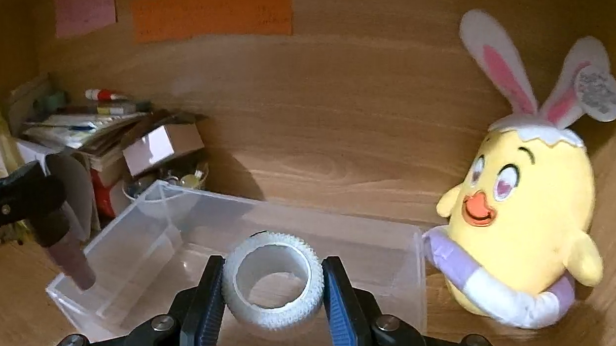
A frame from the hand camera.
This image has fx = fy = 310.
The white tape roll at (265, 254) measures 4 cm across.
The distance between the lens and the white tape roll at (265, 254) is 12 cm.
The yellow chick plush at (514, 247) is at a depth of 17 cm.
